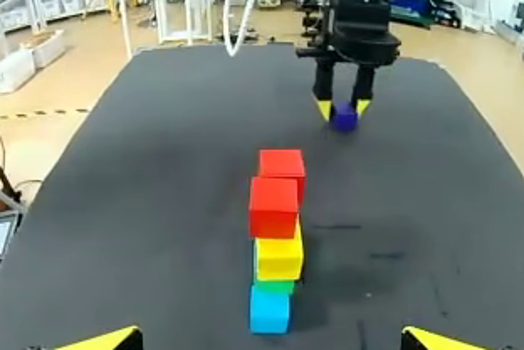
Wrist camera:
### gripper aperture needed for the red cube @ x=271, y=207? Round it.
3 centimeters or so.

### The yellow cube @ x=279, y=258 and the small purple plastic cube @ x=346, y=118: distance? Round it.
Approximately 30 centimeters.

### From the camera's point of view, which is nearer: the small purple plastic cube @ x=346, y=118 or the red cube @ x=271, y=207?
It looks like the red cube is nearer.

